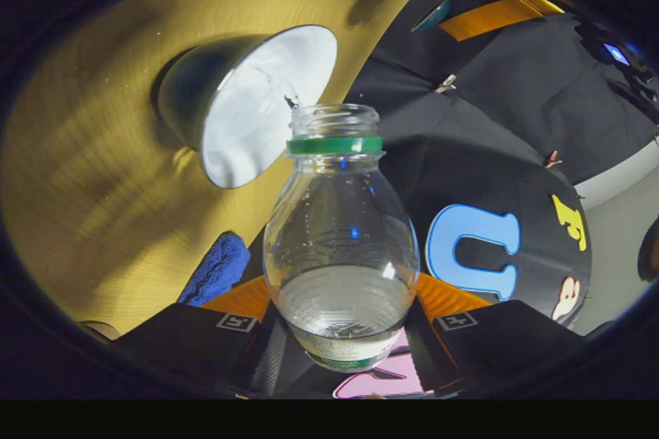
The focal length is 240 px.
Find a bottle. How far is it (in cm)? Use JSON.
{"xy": [340, 237], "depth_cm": 8.4}
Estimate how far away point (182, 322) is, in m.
0.066
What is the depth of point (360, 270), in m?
0.084
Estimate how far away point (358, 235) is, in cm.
8.4
